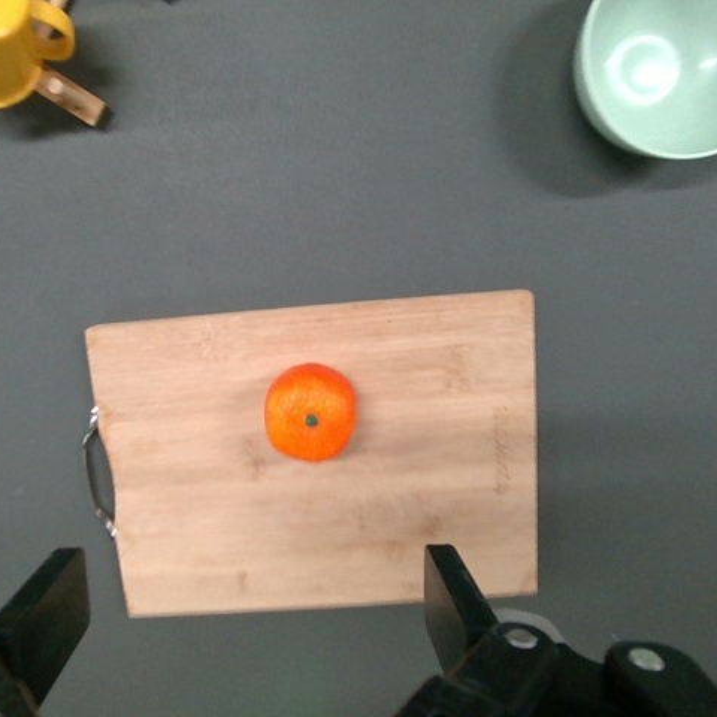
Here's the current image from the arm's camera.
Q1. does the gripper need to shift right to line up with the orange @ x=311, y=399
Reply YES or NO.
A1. YES

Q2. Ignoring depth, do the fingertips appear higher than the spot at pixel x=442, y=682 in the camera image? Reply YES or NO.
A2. YES

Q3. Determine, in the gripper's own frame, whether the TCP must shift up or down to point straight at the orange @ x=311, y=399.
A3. up

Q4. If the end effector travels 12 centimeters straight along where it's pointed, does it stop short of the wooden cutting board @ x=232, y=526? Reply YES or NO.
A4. YES

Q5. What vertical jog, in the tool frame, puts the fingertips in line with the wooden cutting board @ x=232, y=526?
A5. down by 9.1 centimeters

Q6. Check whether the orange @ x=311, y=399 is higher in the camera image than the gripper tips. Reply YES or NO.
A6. YES

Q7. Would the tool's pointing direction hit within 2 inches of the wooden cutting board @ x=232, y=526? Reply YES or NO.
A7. NO

